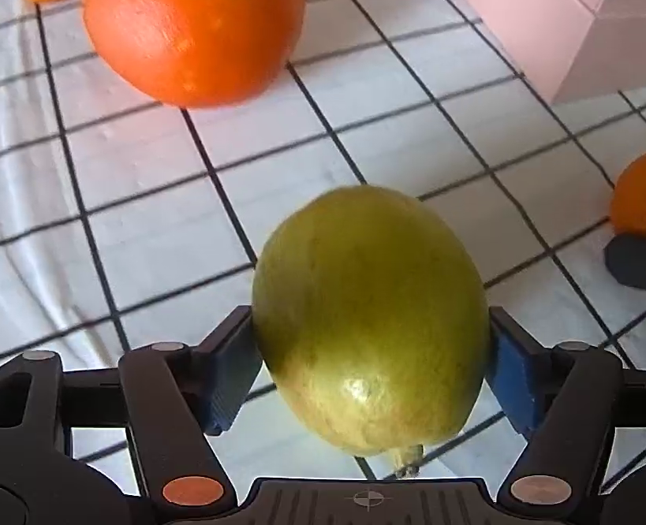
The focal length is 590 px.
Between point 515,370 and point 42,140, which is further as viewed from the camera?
point 42,140

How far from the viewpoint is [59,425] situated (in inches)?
3.07

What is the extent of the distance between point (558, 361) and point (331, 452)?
84 millimetres

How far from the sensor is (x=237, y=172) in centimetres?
20.6

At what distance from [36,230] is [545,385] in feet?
0.543

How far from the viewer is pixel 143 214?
19.4cm

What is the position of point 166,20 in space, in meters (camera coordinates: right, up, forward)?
(-0.050, 0.073, 0.168)

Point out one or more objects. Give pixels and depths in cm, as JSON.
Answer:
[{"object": "yellow-green oval guava", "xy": [368, 322], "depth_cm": 11.6}]

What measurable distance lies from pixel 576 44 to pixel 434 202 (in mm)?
89

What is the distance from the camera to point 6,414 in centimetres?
8.2

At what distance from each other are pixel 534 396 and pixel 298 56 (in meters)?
0.183

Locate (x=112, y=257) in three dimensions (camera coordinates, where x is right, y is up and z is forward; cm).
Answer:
(-6.9, 0.0, 18.5)

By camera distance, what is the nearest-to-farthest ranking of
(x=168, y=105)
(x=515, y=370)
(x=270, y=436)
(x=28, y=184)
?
(x=515, y=370) → (x=270, y=436) → (x=28, y=184) → (x=168, y=105)

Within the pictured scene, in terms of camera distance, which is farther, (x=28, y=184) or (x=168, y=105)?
(x=168, y=105)

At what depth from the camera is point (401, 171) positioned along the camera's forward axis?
0.214 meters

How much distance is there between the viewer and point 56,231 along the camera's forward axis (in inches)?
7.35

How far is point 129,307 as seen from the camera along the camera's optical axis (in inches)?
6.98

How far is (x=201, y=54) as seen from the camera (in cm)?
17.5
